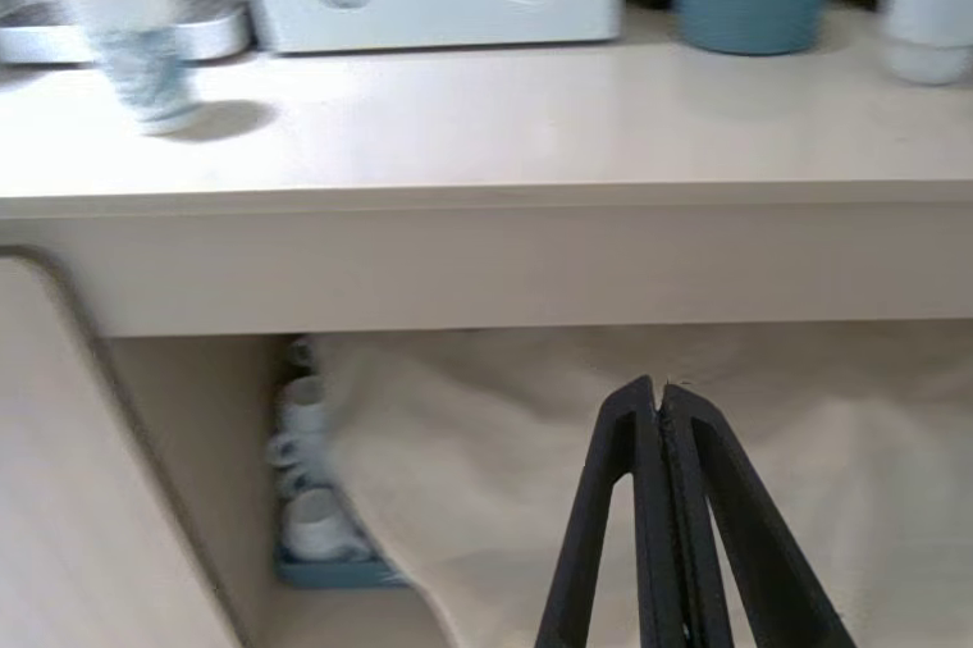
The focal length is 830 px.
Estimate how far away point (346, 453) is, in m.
0.807
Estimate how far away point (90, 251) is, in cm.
51.1
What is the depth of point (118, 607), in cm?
73.1
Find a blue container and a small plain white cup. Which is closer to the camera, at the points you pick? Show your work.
Blue container: at (747, 14), depth ~ 63.2 cm
Small plain white cup: at (320, 533), depth ~ 84.5 cm
Depths: 63.2 < 84.5
Closer to the camera: blue container
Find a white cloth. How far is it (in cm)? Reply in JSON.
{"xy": [877, 411], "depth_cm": 76.4}
